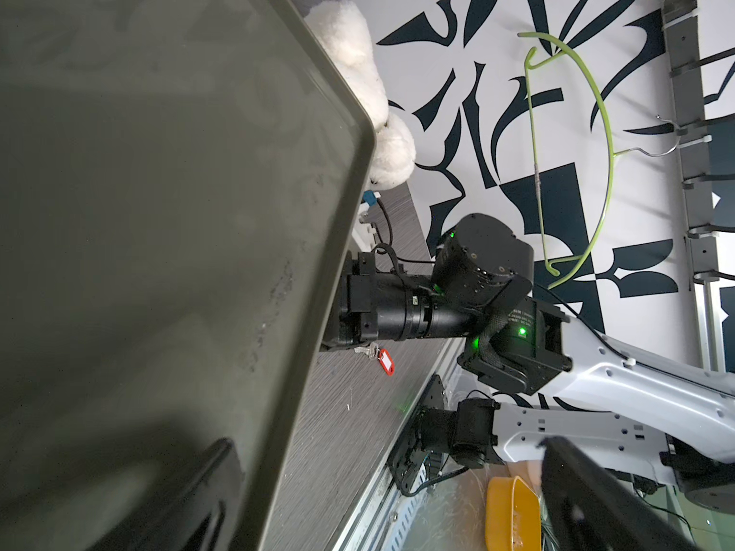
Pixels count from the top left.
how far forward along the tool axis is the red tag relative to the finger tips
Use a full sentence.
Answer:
Looking down the gripper's axis, the fingertips are behind the red tag by 13.4 inches.
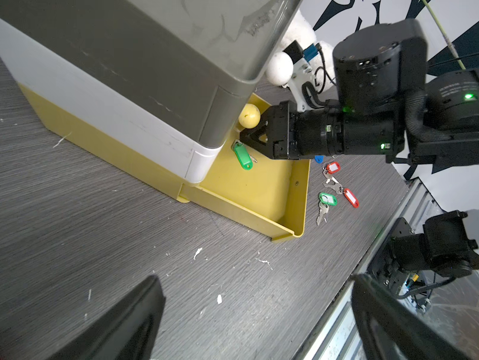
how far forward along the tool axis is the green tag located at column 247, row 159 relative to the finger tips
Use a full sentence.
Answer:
Looking down the gripper's axis, the fingertips are behind the green tag located at column 247, row 159 by 10.2 inches.
